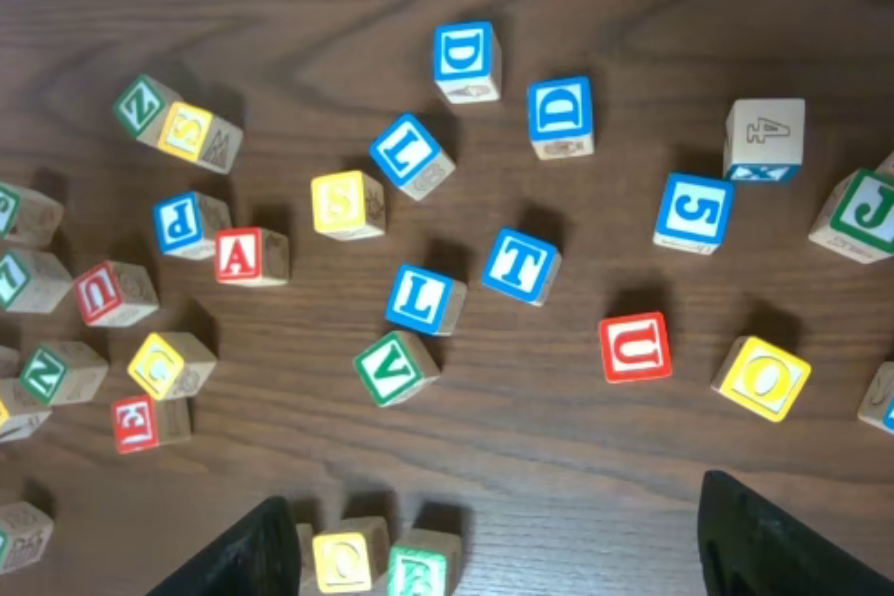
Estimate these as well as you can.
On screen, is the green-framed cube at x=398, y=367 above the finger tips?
Yes.
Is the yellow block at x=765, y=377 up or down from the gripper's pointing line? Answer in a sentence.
In the gripper's frame, pointing straight at the yellow block at x=765, y=377 requires the gripper to move down.
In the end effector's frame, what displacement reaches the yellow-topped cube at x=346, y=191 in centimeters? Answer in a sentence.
To bring the fingertips to the yellow-topped cube at x=346, y=191, the gripper must move 7.3 cm left, 0.1 cm up and 24.3 cm forward.
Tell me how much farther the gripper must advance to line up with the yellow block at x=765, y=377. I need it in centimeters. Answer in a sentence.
Moving straight along its axis, the tool tip reaches the level of the yellow block at x=765, y=377 after 15.7 cm.
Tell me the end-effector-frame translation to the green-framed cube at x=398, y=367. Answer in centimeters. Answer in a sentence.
The TCP reaches the green-framed cube at x=398, y=367 after a tool-frame translation of 4.2 cm left, 7.9 cm down and 19.3 cm forward.
